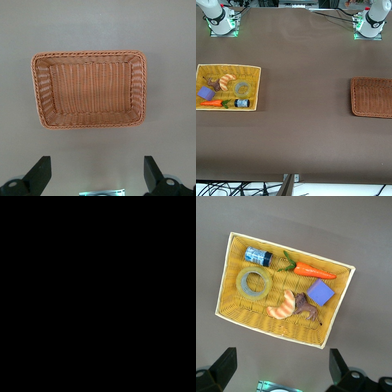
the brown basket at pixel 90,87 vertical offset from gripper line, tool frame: 6.9 centimetres up
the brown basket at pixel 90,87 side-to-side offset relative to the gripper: 5.0 centimetres to the left
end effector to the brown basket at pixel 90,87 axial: 39.0 centimetres
